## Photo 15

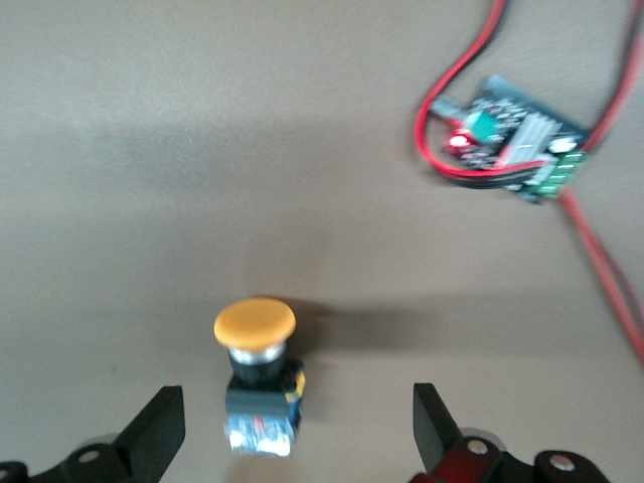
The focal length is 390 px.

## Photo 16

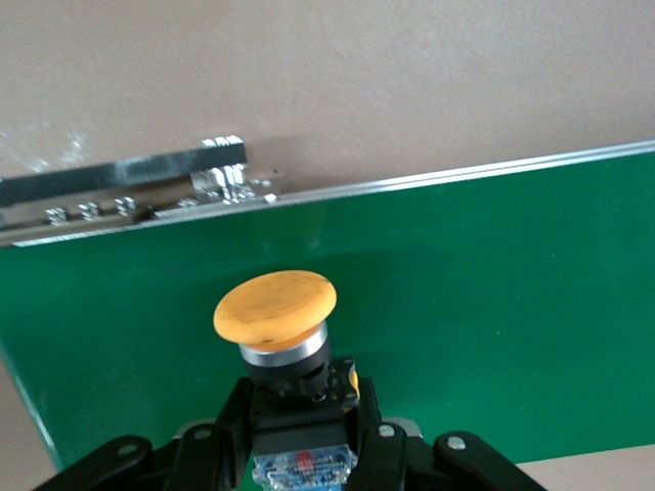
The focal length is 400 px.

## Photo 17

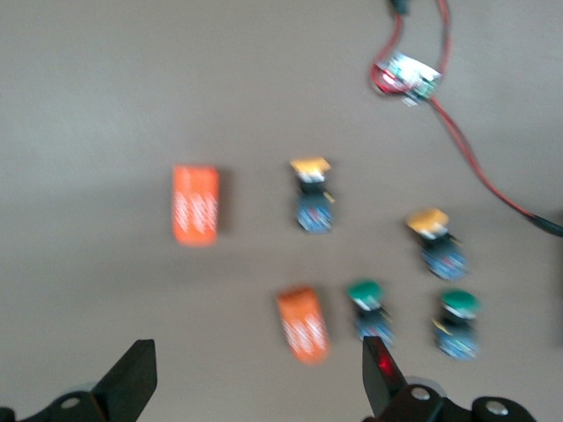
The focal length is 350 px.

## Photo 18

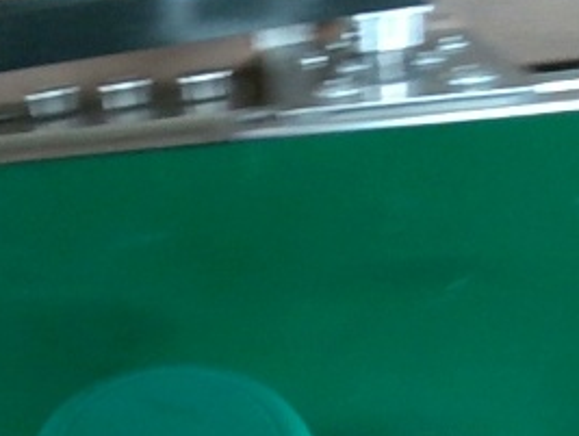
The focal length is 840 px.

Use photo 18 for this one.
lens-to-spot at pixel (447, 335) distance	0.172 metres.
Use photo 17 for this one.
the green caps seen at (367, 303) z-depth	0.410 metres.
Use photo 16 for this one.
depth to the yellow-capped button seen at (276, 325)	0.123 metres.
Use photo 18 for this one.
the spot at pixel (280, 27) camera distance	0.171 metres.
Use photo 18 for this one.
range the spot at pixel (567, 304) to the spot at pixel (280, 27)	0.079 metres.
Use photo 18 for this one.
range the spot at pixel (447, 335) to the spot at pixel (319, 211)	0.038 metres.
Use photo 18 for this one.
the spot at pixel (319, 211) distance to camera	0.160 metres.
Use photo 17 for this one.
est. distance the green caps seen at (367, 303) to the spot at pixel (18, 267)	0.437 metres.
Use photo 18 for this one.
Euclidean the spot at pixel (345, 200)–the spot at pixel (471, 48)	0.068 metres.
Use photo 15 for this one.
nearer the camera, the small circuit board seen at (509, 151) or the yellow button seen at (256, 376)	The small circuit board.
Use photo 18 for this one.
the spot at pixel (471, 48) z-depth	0.208 metres.
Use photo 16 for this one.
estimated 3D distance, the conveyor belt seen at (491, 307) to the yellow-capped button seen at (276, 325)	0.099 metres.
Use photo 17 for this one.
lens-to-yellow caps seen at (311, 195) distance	0.391 metres.
